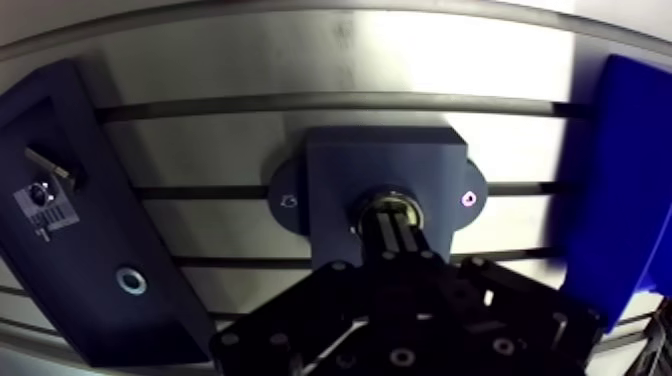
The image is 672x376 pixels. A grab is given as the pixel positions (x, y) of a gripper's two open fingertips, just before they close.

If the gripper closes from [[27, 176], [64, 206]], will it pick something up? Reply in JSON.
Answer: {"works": true}

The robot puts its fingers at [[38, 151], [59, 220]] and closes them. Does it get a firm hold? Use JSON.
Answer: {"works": false, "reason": "blocked"}

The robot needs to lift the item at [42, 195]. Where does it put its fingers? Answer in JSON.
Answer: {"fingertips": [[29, 179], [64, 193]]}

